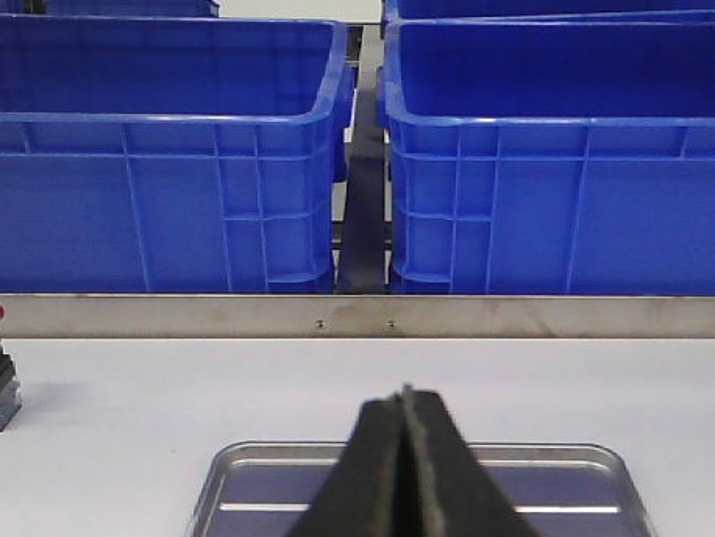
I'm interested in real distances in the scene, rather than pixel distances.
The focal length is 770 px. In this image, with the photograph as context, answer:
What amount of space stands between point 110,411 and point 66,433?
31 millimetres

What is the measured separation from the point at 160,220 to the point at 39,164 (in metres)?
0.091

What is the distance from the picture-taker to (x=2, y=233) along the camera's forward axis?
0.595 metres

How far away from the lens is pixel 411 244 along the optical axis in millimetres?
592

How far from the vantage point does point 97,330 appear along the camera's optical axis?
24.36 inches

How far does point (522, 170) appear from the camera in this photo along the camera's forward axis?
554mm

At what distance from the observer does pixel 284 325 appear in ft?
2.009

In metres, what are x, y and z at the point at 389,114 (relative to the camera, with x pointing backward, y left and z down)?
(-0.552, -0.023, -0.111)

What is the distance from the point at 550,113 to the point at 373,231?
0.279 m

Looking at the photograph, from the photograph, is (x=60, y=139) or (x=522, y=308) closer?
(x=60, y=139)

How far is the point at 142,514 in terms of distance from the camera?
1.392ft

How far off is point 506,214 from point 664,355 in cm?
16.0

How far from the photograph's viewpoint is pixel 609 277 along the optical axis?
1.963 ft

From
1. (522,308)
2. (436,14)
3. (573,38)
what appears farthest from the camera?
(436,14)

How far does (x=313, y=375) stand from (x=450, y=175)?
0.176m

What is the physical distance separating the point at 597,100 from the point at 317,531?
82.6 cm

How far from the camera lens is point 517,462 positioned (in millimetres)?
454

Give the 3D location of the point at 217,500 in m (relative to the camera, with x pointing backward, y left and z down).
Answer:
(-0.429, 0.076, 0.126)

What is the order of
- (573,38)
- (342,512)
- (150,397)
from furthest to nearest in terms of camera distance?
1. (573,38)
2. (150,397)
3. (342,512)

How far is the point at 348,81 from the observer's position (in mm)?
675

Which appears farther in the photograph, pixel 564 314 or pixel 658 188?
pixel 564 314

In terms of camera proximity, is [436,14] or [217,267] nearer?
[217,267]

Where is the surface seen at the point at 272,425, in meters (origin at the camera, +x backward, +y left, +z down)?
(-0.500, 0.054, 0.100)
